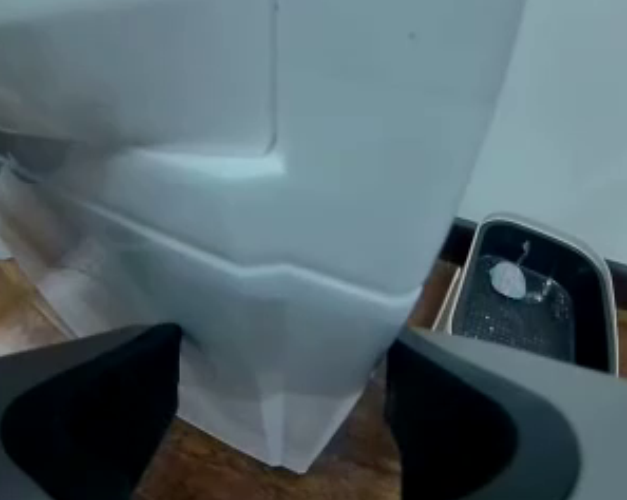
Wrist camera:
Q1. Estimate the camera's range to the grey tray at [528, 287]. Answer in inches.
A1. 13.7 in

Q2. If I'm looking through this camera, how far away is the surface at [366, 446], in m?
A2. 0.351 m

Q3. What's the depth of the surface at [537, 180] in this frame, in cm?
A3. 36.7 cm

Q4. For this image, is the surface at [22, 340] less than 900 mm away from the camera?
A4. yes

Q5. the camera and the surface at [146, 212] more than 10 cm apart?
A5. no

